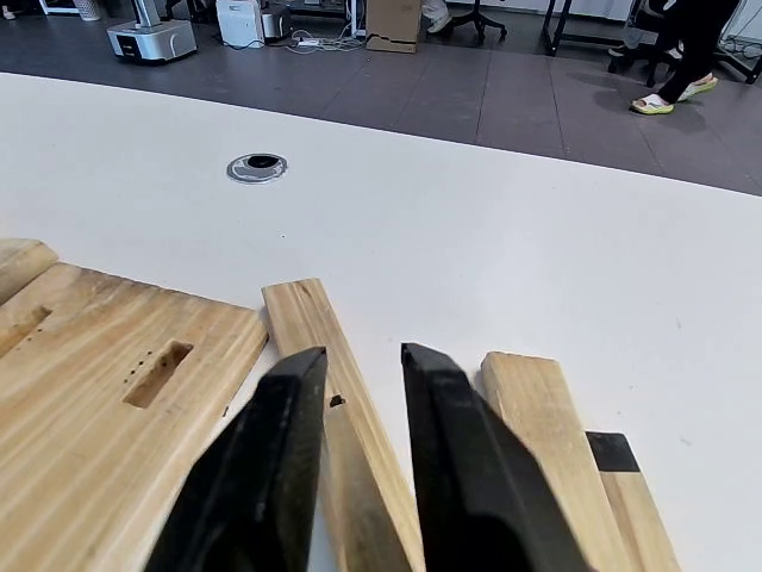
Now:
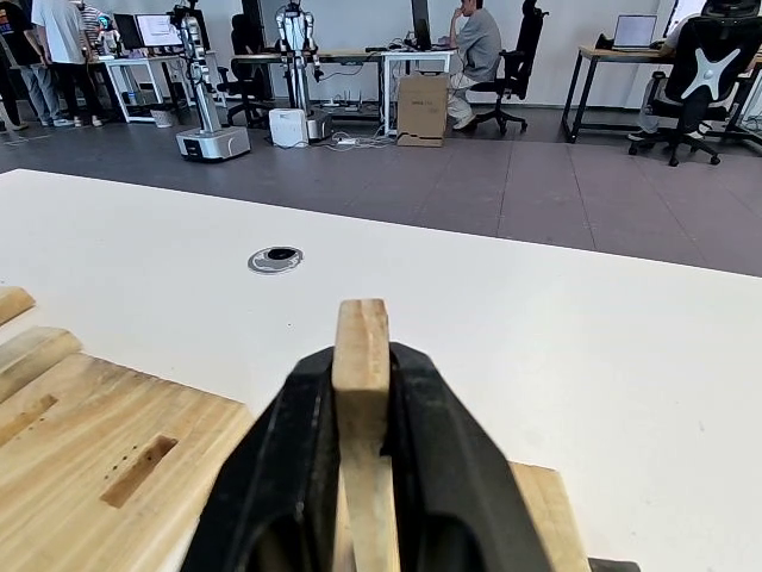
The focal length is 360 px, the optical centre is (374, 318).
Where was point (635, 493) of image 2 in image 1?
[617, 378]
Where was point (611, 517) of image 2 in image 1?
[596, 398]
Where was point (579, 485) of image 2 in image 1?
[568, 373]
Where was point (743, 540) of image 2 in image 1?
[709, 415]
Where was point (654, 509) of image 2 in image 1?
[633, 390]
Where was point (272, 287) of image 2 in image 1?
[257, 197]
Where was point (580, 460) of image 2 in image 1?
[569, 353]
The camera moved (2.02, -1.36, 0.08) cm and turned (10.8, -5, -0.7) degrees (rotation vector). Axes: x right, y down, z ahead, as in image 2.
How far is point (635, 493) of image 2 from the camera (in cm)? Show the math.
Same point in image 1: (617, 378)
Lens distortion: small
Corrected for the turn = (617, 378) rotated by (-10.8, 5, 0.7) degrees = (680, 462)
Parallax in x = 680 - 635 = 45 px
Pixels from centre = 680 - 374 = 306 px
Depth = (focal length × move right - pixels from centre × move ahead) / parallax = (360 × 2.02 - 306 × 0.08) / 45 = (727.2 - 24.48) / 45 = 702.72 / 45 = 15.6 cm
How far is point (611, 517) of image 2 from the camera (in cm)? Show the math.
Same point in image 1: (596, 398)
Lens distortion: small
Corrected for the turn = (596, 398) rotated by (-10.8, 5, 0.7) degrees = (657, 485)
Parallax in x = 657 - 611 = 46 px
Pixels from centre = 657 - 374 = 283 px
Depth = (focal length × move right - pixels from centre × move ahead) / parallax = (360 × 2.02 - 283 × 0.08) / 46 = (727.2 - 22.64) / 46 = 704.56 / 46 = 15.3 cm
